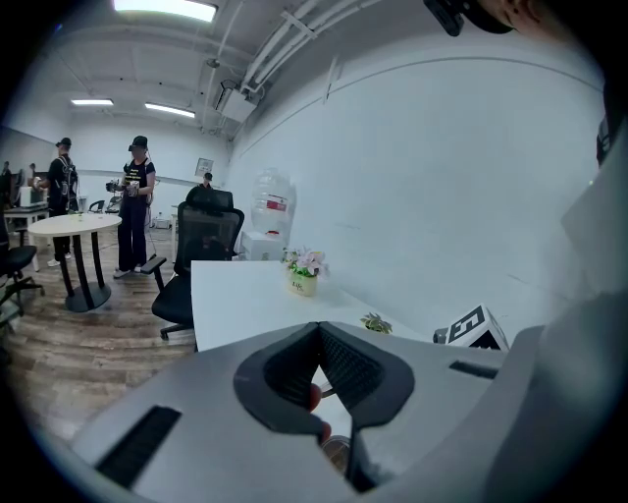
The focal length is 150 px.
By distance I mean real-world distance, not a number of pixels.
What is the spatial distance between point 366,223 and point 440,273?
0.386 metres

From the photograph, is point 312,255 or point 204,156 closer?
point 312,255

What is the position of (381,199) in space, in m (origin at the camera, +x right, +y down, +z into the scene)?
(0.305, -0.235, 0.636)

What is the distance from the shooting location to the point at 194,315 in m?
0.300

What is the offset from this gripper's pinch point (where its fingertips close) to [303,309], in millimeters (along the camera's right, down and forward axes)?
(-47, 145, 364)

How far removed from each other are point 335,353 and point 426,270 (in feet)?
1.888

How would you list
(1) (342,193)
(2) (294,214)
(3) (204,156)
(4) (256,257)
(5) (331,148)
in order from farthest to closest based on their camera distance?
(3) (204,156) > (2) (294,214) > (4) (256,257) > (5) (331,148) > (1) (342,193)

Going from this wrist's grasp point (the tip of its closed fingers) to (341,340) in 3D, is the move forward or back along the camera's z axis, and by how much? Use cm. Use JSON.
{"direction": "back", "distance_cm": 3.0}

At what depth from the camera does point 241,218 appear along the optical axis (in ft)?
3.611

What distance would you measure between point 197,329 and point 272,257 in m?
0.855

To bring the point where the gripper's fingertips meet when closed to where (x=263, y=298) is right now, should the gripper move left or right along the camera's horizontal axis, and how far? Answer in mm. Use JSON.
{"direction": "left", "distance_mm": 186}

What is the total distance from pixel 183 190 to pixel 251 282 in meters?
4.922

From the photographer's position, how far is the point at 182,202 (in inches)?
33.88

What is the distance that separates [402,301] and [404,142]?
71.2 cm

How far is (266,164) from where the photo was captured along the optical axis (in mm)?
1648

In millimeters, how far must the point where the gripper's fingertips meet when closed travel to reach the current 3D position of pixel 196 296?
461

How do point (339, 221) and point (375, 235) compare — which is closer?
point (375, 235)

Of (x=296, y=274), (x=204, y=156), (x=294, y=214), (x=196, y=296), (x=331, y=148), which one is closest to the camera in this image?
(x=196, y=296)

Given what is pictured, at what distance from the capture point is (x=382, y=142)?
2.040ft

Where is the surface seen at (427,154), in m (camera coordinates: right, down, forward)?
(0.472, -0.405, 0.472)

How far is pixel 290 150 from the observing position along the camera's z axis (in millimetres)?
1252

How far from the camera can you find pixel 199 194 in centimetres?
88.6

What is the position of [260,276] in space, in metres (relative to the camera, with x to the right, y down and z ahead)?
(-0.245, 0.116, 0.635)

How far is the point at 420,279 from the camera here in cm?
50.0

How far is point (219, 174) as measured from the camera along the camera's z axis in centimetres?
388.6

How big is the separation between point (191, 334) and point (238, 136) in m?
4.882
